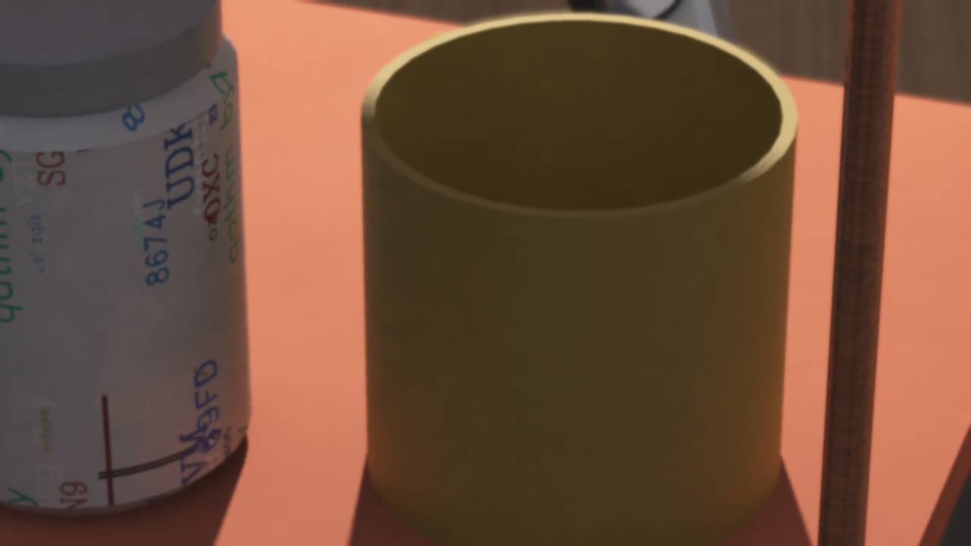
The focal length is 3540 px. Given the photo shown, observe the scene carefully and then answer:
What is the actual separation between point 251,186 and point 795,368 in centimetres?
15.5

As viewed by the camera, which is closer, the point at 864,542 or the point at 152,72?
the point at 864,542

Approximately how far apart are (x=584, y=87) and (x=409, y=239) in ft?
0.27

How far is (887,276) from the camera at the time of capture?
2.785 feet

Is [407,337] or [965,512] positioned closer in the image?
[407,337]

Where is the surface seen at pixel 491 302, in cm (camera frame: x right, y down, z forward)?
(0.1, 0.6, 71.4)

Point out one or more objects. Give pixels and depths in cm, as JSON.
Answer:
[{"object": "mug", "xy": [576, 312], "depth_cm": 71.1}]

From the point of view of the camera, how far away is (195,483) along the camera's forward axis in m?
0.77

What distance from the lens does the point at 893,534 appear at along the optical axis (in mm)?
756

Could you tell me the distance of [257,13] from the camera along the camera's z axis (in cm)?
97.1

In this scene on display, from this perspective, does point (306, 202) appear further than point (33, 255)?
Yes

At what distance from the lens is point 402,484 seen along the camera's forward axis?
0.75 m

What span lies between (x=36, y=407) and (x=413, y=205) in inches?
3.66

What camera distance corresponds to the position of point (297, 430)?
2.594 ft

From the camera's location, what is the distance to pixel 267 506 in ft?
2.51

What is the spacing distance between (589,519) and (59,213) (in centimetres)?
12.6

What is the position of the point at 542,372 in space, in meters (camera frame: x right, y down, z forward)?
(0.012, 0.020, 0.719)

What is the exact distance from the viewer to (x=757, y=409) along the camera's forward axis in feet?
2.45
